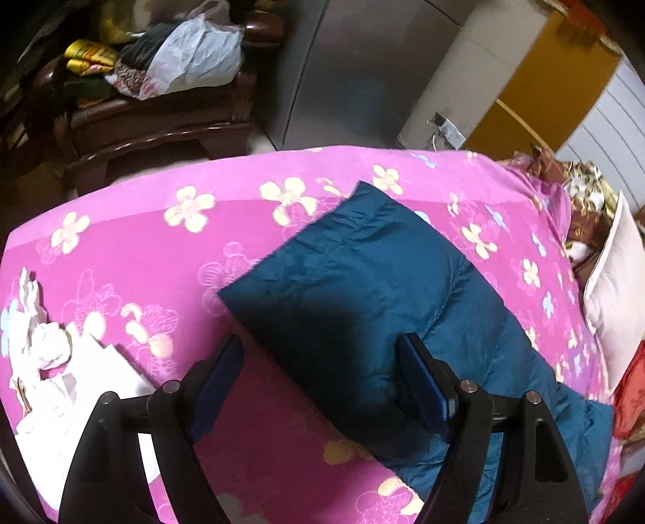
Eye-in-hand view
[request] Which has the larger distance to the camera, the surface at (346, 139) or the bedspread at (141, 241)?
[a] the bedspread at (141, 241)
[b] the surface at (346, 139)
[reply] b
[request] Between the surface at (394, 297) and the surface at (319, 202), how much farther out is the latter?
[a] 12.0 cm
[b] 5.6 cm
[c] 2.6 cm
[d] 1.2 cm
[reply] b
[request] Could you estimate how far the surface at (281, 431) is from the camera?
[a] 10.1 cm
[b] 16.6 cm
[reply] a
